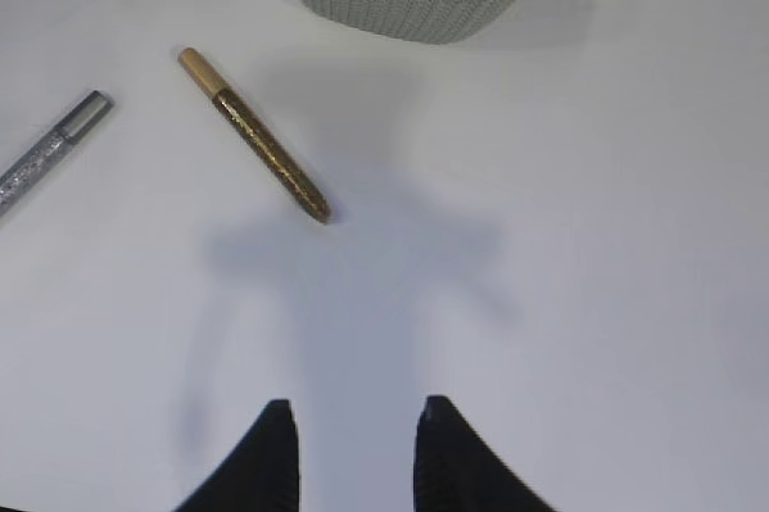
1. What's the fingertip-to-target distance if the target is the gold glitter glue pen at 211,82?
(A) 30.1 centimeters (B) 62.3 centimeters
(A)
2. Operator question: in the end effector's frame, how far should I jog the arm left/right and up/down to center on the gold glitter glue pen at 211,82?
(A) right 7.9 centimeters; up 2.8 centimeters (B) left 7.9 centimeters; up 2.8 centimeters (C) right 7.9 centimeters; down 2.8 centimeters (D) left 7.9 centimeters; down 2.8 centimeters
(B)
